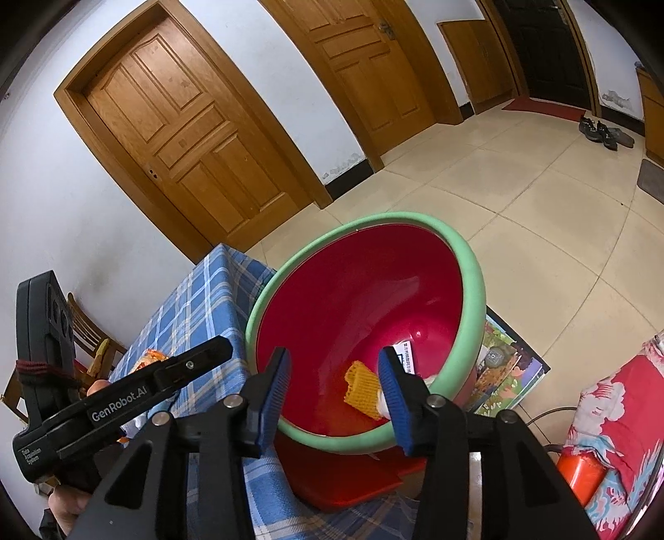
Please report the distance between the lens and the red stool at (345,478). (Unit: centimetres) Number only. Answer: 21.0
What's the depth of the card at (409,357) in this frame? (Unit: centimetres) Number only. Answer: 39.7
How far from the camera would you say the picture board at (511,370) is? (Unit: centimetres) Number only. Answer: 31.1
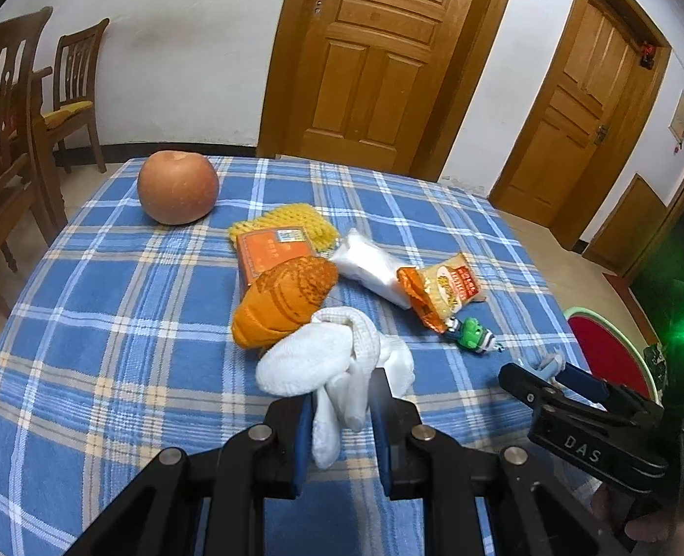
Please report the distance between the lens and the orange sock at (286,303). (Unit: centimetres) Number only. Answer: 13.6
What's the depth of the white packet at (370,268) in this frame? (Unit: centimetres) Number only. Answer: 21.1
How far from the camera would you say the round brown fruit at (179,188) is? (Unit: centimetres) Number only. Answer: 21.2
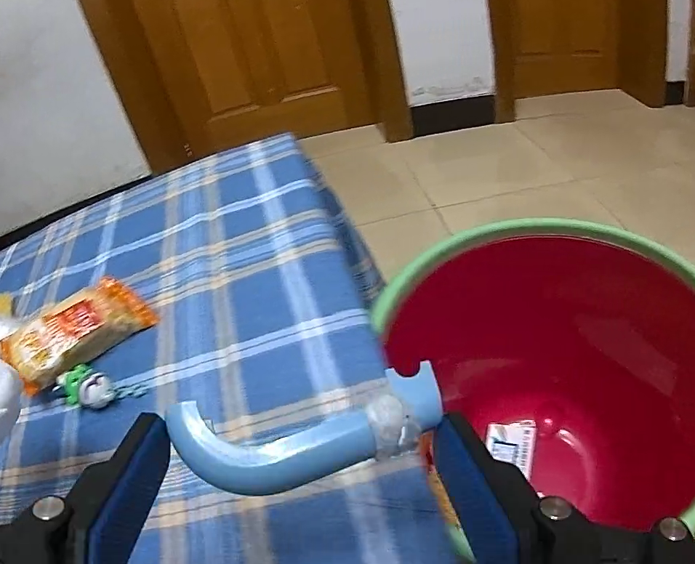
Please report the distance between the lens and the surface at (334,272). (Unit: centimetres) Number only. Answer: 26.7
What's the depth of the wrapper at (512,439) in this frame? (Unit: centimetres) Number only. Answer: 41.7
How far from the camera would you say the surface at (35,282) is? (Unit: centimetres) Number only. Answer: 33.7
